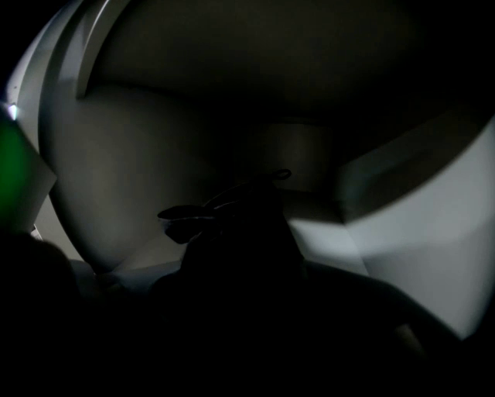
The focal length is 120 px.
Query: Depth comparison between the back wall at pixel <291, 154> and the spot at pixel <194, 158>: which is farther?
Result: the back wall at pixel <291, 154>
Query: How far off is the spot at pixel <295, 181> from whoever took this picture?
Result: approx. 327 mm
Query: Measure the back wall at pixel <291, 154> to the spot at pixel <306, 215>, straight line.
Result: approx. 184 mm
